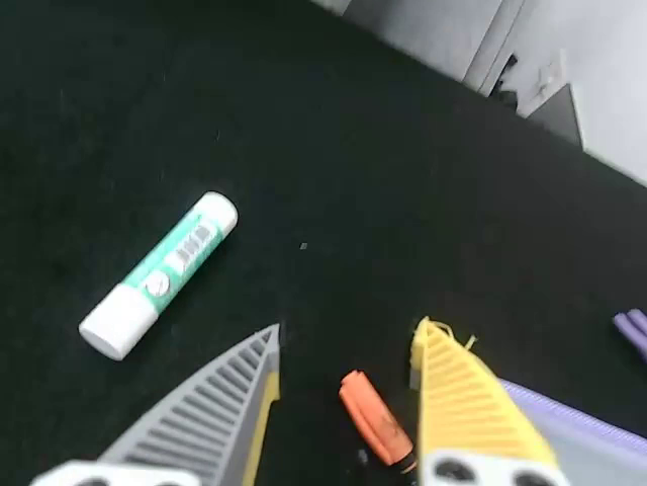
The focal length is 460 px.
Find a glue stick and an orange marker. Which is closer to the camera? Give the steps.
Glue stick: at (119, 319), depth ≈ 18.6 cm
Orange marker: at (376, 422), depth ≈ 20.9 cm
Compare the depths: 18.6 < 20.9
Closer to the camera: glue stick
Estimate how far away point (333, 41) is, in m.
0.34
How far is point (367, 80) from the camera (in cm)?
33.6
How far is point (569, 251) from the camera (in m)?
0.33
